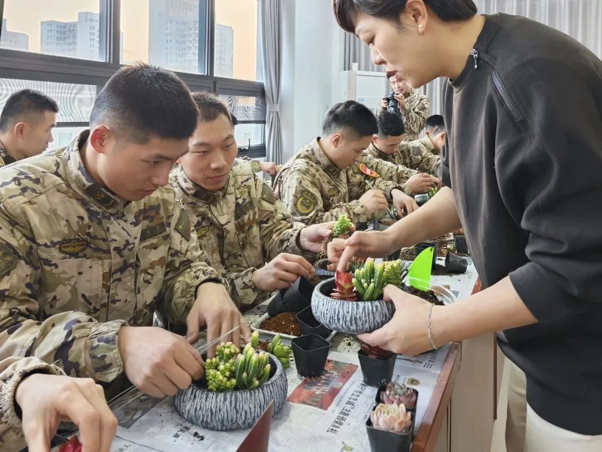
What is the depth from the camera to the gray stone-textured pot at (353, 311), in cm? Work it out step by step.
Opposite edges: (314, 289), (389, 321)
True span parallel to the image plane ≈ 19.6 cm
Span in pixels = √((389 − 314)² + (321 − 289)²) = 82 px
Focal length ≈ 500 px
Distance = focal length × true span / span in pixels = 500 × 19.6 / 82 = 119.5 cm
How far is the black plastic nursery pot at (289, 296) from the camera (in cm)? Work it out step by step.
Opposite edges: (269, 315), (315, 285)
True span parallel to the image plane ≈ 16.7 cm
Span in pixels = √((315 − 269)² + (315 − 285)²) = 55 px
Distance = focal length × true span / span in pixels = 500 × 16.7 / 55 = 151.8 cm
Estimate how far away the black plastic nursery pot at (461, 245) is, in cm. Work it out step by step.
Opposite edges: (459, 233), (462, 254)
True span parallel to the image plane ≈ 10.1 cm
Span in pixels = √((462 − 459)² + (254 − 233)²) = 21 px
Distance = focal length × true span / span in pixels = 500 × 10.1 / 21 = 240.5 cm
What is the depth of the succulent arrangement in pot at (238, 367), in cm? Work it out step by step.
Opposite edges: (257, 335), (184, 418)
True span parallel to the image plane ≈ 21.5 cm
Span in pixels = √((257 − 184)² + (418 − 335)²) = 111 px
Distance = focal length × true span / span in pixels = 500 × 21.5 / 111 = 96.8 cm
